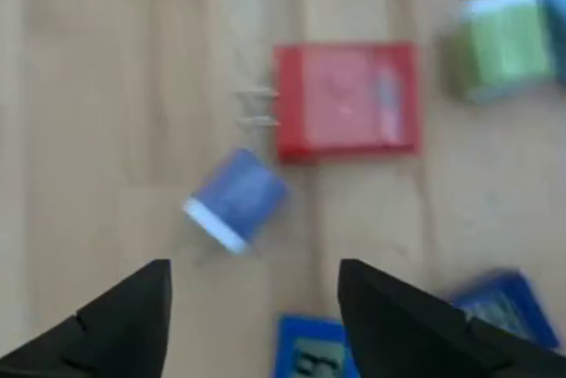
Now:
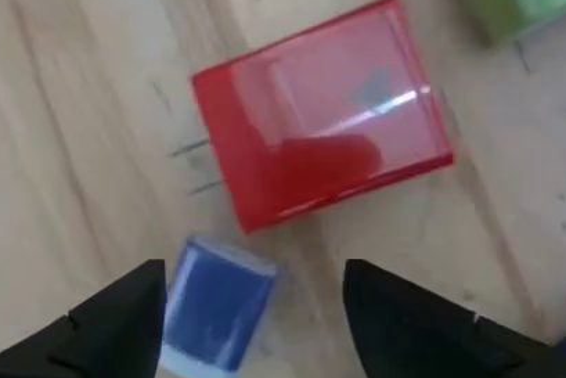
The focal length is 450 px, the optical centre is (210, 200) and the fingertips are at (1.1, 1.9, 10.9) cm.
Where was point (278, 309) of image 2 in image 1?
[273, 223]
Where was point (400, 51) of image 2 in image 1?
[404, 77]
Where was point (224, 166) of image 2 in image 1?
[281, 110]
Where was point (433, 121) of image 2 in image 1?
[410, 123]
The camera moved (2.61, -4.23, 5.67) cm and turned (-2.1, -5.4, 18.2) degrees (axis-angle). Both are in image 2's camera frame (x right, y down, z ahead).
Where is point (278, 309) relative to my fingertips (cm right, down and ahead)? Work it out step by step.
Same point in image 1: (273, 223)
Lens distortion: small
Corrected for the turn = (273, 223) rotated by (2.1, 5.4, -18.2) degrees = (318, 179)
Disparity in y = 179 - 309 = -130 px
Pixels from centre = 179 - 200 = -21 px
Depth = (focal length * move down - pixels from centre * move ahead) / disparity = (450 * (-4.23) - (-21) * 5.67) / (-130) = (-1903.5 - (-119.07)) / (-130) = -1784.43 / (-130) = 13.7 cm
Right of the camera = (x - centre x) * depth / focal length = (278 - 210) * 13.7 / 450 = 2.1 cm
Down from the camera = (y - centre y) * depth / focal length = (309 - 200) * 13.7 / 450 = 3.3 cm
From the fingertips = (right, down, depth) - fingertips = (2.1, 3.3, 13.7) - (1.1, 1.9, 10.9) = (1.0, 1.4, 2.8) cm
Between the fingers? no
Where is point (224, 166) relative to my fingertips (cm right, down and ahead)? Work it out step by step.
Same point in image 1: (281, 110)
Lens distortion: small
Corrected for the turn = (281, 110) rotated by (2.1, 5.4, -18.2) degrees = (290, 66)
Disparity in y = 66 - 166 = -100 px
Pixels from centre = 66 - 200 = -134 px
Depth = (focal length * move down - pixels from centre * move ahead) / disparity = (450 * (-4.23) - (-134) * 5.67) / (-100) = (-1903.5 - (-759.78)) / (-100) = -1143.72 / (-100) = 11.4 cm
Right of the camera = (x - centre x) * depth / focal length = (224 - 210) * 11.4 / 450 = 0.4 cm
Down from the camera = (y - centre y) * depth / focal length = (166 - 200) * 11.4 / 450 = -0.9 cm
From the fingertips = (right, down, depth) - fingertips = (0.4, -0.9, 11.4) - (1.1, 1.9, 10.9) = (-0.7, -2.8, 0.5) cm
Between the fingers? no
